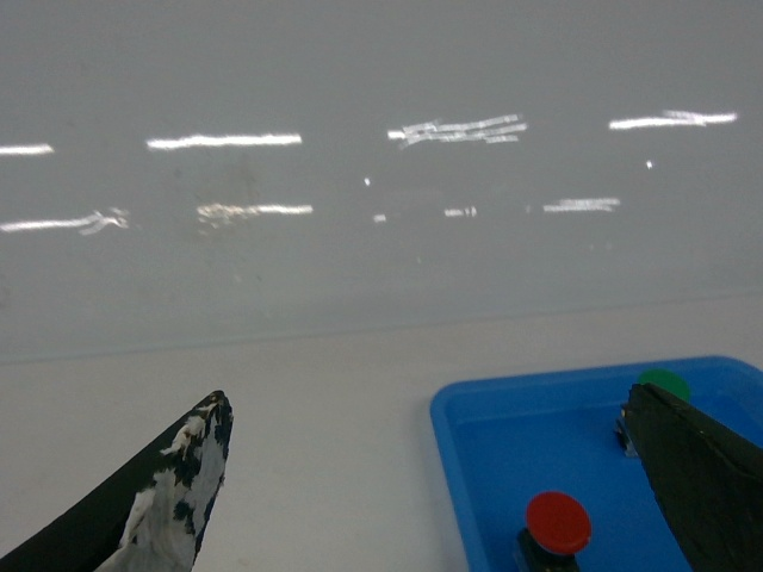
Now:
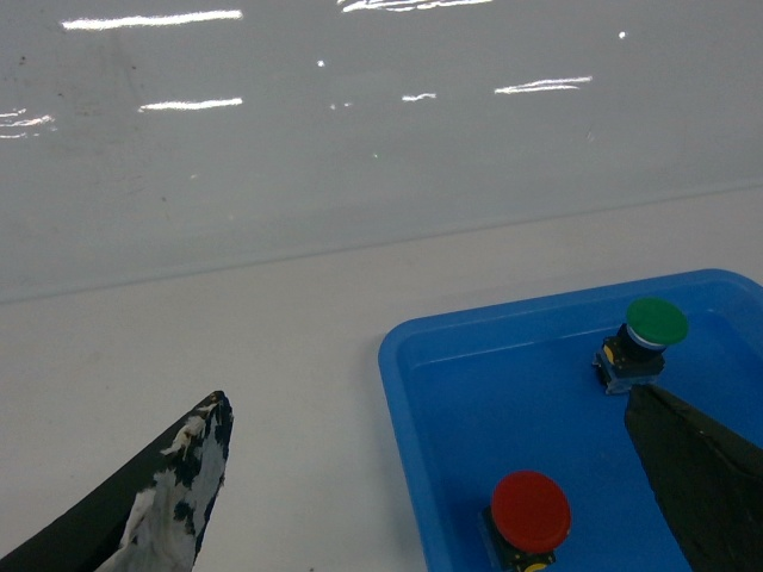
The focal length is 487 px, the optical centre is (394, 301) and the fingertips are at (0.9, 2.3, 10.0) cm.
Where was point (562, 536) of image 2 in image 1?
[584, 541]
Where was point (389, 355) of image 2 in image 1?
[438, 409]
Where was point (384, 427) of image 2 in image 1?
[433, 468]
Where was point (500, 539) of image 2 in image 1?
[532, 553]
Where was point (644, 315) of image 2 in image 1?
[653, 381]
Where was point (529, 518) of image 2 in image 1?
[557, 526]
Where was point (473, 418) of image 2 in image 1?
[510, 467]
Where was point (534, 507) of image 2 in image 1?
[561, 518]
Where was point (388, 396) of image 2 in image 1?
[438, 441]
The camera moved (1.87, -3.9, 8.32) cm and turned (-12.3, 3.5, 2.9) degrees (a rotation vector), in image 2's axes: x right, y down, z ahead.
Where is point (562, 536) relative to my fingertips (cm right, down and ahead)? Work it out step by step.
Same point in image 1: (584, 541)
Lens distortion: small
With the camera's turn undone = (584, 541) rotated by (12.3, -3.5, -2.9) degrees = (546, 410)
Shift in y = 410 - 536 = -126 px
Pixels from centre = 410 - 301 = 109 px
Depth = (focal length * move down - pixels from centre * move ahead) / shift = (487 * (-3.9) - 109 * 8.32) / (-126) = (-1899.3 - 906.88) / (-126) = -2806.18 / (-126) = 22.3 cm
Right of the camera = (x - centre x) * depth / focal length = (562 - 394) * 22.3 / 487 = 7.7 cm
Down from the camera = (y - centre y) * depth / focal length = (536 - 301) * 22.3 / 487 = 10.8 cm
From the fingertips = (right, down, depth) - fingertips = (7.7, 10.8, 22.3) - (0.9, 2.3, 10.0) = (6.8, 8.5, 12.3) cm
Between the fingers? no
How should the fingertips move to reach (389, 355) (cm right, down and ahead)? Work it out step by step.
Same point in image 1: (438, 409)
Lens distortion: small
With the camera's turn undone = (438, 409) rotated by (12.3, -3.5, -2.9) degrees = (410, 301)
Shift in y = 301 - 355 = -54 px
Pixels from centre = 301 - 301 = 0 px
Depth = (focal length * move down - pixels from centre * move ahead) / shift = (487 * (-3.9) - 0 * 8.32) / (-54) = (-1899.3 - 0) / (-54) = -1899.3 / (-54) = 35.2 cm
Right of the camera = (x - centre x) * depth / focal length = (389 - 394) * 35.2 / 487 = -0.4 cm
Down from the camera = (y - centre y) * depth / focal length = (355 - 301) * 35.2 / 487 = 3.9 cm
From the fingertips = (right, down, depth) - fingertips = (-0.4, 3.9, 35.2) - (0.9, 2.3, 10.0) = (-1.3, 1.6, 25.2) cm
Between the fingers? no
